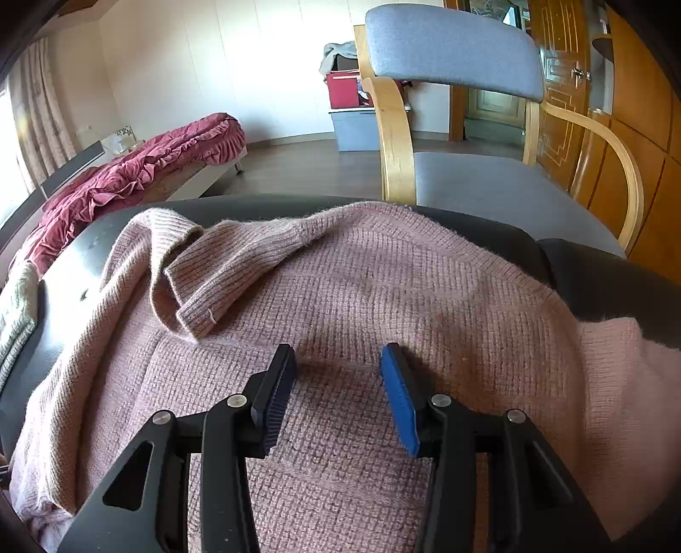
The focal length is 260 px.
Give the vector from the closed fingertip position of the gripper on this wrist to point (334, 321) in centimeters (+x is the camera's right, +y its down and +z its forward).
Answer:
(-0.2, -1.5, 0.7)

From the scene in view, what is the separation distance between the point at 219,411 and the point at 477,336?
123 mm

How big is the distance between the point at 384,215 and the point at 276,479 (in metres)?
0.17

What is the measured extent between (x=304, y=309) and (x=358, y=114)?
1870 millimetres

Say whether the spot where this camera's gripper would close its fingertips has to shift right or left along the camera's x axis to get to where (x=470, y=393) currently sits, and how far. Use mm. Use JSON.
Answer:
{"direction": "right", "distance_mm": 63}

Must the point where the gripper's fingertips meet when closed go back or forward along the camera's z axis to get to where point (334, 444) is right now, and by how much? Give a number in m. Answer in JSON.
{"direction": "back", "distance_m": 0.034}

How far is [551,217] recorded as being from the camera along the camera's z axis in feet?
1.08

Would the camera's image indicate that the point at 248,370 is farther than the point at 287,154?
No

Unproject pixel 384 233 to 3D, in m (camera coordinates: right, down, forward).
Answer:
(0.032, -0.031, 0.169)

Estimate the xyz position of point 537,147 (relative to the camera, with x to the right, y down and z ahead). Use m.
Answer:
(0.567, -0.375, 0.496)

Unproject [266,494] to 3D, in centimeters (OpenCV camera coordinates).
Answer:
(-3.0, 9.2, 8.1)

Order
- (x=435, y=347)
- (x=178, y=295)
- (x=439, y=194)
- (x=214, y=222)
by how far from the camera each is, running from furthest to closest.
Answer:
(x=439, y=194) > (x=214, y=222) > (x=178, y=295) > (x=435, y=347)

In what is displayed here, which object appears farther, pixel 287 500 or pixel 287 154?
pixel 287 154

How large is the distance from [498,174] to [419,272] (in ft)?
1.58

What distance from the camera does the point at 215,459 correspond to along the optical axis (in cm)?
5.0

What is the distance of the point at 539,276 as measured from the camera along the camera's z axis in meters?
0.16

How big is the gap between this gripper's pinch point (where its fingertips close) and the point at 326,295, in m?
0.03

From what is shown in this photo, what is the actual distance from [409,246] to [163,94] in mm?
3228

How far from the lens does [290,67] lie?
65.59 inches

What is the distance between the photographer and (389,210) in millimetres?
173

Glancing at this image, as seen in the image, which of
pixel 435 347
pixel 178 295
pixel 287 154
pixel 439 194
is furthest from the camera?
pixel 287 154

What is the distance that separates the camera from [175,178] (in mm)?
1114

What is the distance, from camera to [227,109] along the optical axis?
2.00m

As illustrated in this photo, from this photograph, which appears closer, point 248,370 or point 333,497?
point 333,497

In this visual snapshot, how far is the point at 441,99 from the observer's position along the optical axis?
5.418 feet

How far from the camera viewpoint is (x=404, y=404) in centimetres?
8.0

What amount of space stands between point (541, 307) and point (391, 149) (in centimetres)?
21.5
